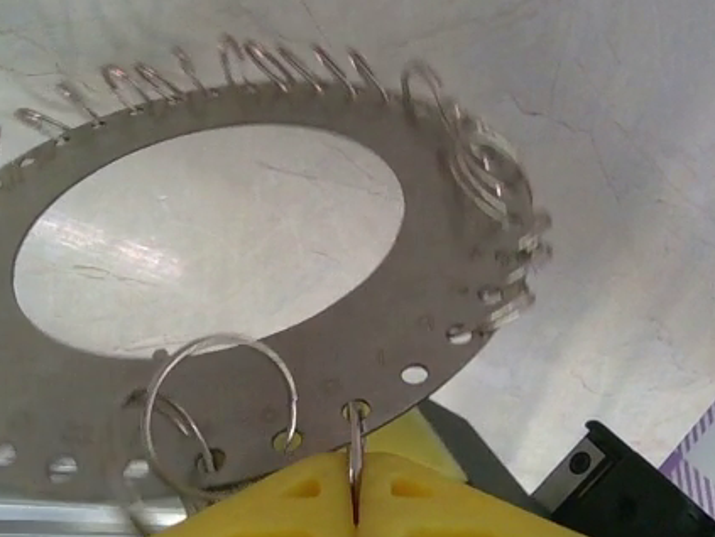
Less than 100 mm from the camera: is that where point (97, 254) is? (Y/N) N
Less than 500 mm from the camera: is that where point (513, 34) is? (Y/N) Y
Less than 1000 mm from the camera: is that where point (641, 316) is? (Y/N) Y
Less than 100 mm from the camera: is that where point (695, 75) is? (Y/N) N
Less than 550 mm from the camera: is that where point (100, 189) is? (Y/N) Y
